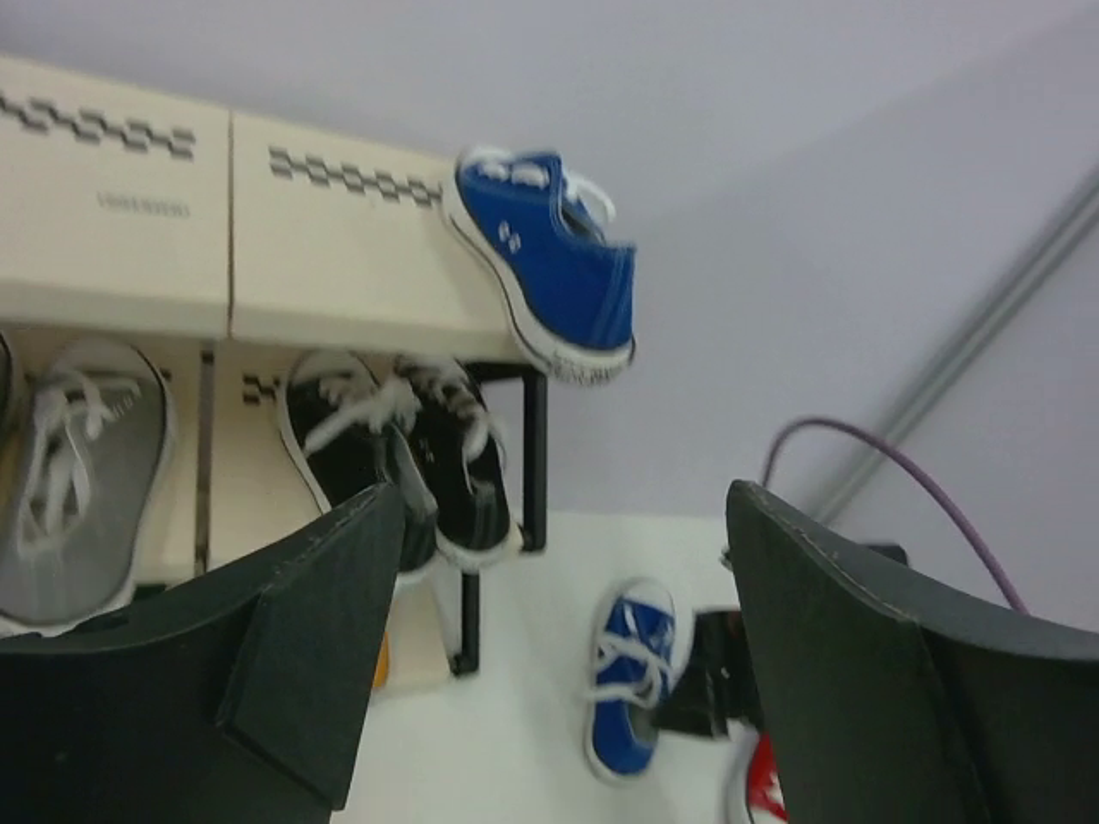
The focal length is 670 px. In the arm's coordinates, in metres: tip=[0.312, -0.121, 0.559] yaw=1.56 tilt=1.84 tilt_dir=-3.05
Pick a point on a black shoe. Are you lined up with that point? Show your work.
Black shoe: at (346, 442)
Going straight down, the gripper lands at: (445, 744)
Offset right in the picture ≈ -0.086 m
Offset up in the picture ≈ 0.276 m
Picture right, in the arm's axes = (cos(yaw), sin(yaw)) = (cos(1.56), sin(1.56)) = (0.011, 1.000)
Picture up, in the arm's axes = (-sin(yaw), cos(yaw)) = (-1.000, 0.011)
Move = offset right · picture right + offset up · picture up = -0.086 · (0.011, 1.000) + 0.276 · (-1.000, 0.011) = (-0.277, -0.083) m
Goal = tip + move = (0.312, -0.121) + (-0.277, -0.083) = (0.035, -0.204) m
Length of the move = √((-0.277)² + (-0.083)²) = 0.289 m
Lined up (within 0.02 m)? 0.289 ≥ 0.02, so no
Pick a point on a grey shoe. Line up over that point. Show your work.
Grey shoe: at (100, 419)
Going straight down, the gripper lands at: (445, 744)
Offset right in the picture ≈ -0.224 m
Offset up in the picture ≈ 0.220 m
Picture right, in the arm's axes = (cos(yaw), sin(yaw)) = (cos(1.56), sin(1.56)) = (0.011, 1.000)
Picture up, in the arm's axes = (-sin(yaw), cos(yaw)) = (-1.000, 0.011)
Move = offset right · picture right + offset up · picture up = -0.224 · (0.011, 1.000) + 0.220 · (-1.000, 0.011) = (-0.222, -0.222) m
Goal = tip + move = (0.312, -0.121) + (-0.222, -0.222) = (0.090, -0.343) m
Length of the move = √((-0.222)² + (-0.222)²) = 0.314 m
Lined up to begin with (within 0.02 m)? 0.314 ≥ 0.02, so no
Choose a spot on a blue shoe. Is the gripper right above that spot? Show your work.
Blue shoe: at (528, 215)
Going straight down, the gripper lands at: (445, 744)
Offset right in the picture ≈ -0.014 m, after correcting for the viewing angle (in raw pixels, the point is right of the landing spot)
Offset up in the picture ≈ 0.274 m
Picture right, in the arm's axes = (cos(yaw), sin(yaw)) = (cos(1.56), sin(1.56)) = (0.011, 1.000)
Picture up, in the arm's axes = (-sin(yaw), cos(yaw)) = (-1.000, 0.011)
Move = offset right · picture right + offset up · picture up = -0.014 · (0.011, 1.000) + 0.274 · (-1.000, 0.011) = (-0.274, -0.011) m
Goal = tip + move = (0.312, -0.121) + (-0.274, -0.011) = (0.038, -0.132) m
Length of the move = √((-0.274)² + (-0.011)²) = 0.274 m
Lined up (within 0.02 m)? 0.274 ≥ 0.02, so no
